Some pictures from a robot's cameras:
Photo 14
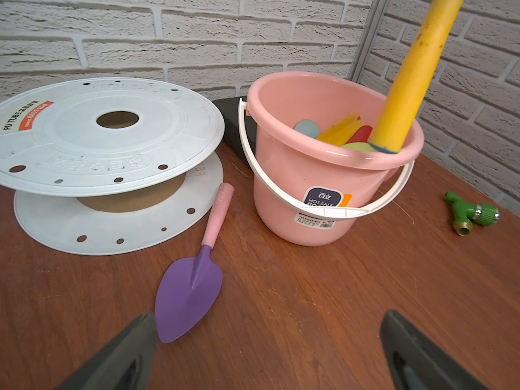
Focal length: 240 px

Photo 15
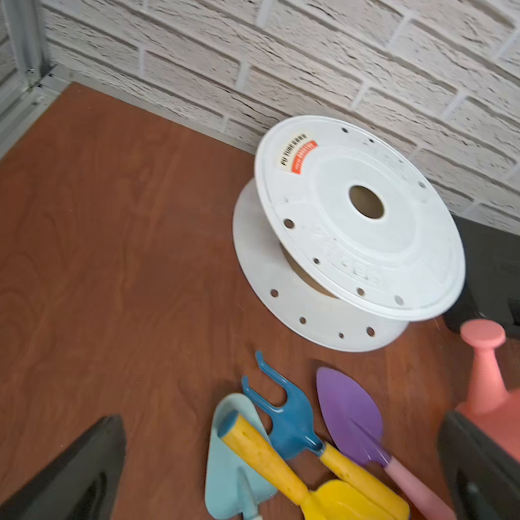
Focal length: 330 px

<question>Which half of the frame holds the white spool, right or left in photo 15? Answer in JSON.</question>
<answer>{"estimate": "right"}</answer>
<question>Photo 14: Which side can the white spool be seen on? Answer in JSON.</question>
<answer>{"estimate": "left"}</answer>
